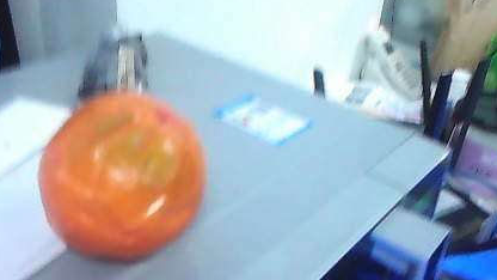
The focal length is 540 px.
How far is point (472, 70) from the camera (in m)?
0.97
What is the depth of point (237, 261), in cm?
26.9
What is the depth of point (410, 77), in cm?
100.7
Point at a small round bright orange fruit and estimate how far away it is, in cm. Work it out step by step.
Position in the image: (122, 172)
Opposite edges: (68, 244), (176, 114)
Apparent size = √((176 − 68)² + (244 − 114)²) = 169 px
True size ≈ 7.5 cm
Distance = focal length × true size / apparent size = 540 × 7.5 / 169 = 24.0 cm
